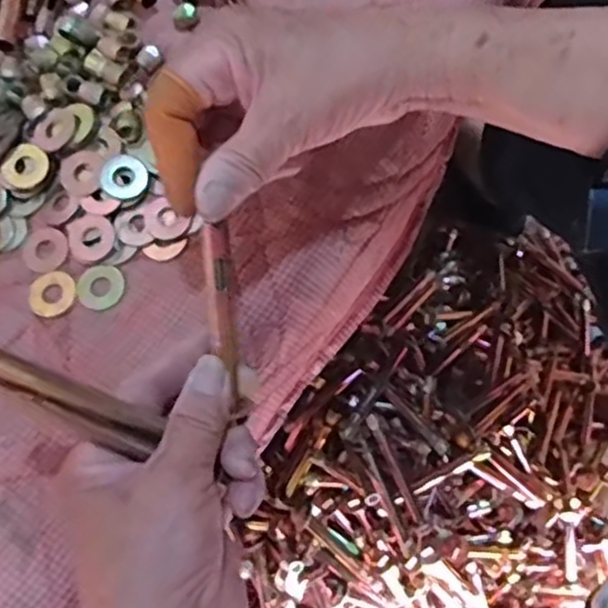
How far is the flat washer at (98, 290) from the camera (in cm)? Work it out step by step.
Opposite edges: (76, 287), (125, 287)
Physical size ≈ 2.6 cm
Size in the image = 125 - 76 = 49 px
Focal length ≈ 680 px
Distance = focal length × physical size / size in the image = 680 × 2.6 / 49 = 36.1 cm
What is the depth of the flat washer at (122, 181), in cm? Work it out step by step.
Opposite edges: (99, 178), (150, 178)
Physical size ≈ 2.7 cm
Size in the image = 150 - 99 = 51 px
Distance = focal length × physical size / size in the image = 680 × 2.7 / 51 = 36.0 cm
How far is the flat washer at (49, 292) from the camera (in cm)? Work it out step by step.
Opposite edges: (53, 271), (53, 318)
Physical size ≈ 2.4 cm
Size in the image = 318 - 271 = 47 px
Distance = focal length × physical size / size in the image = 680 × 2.4 / 47 = 34.7 cm
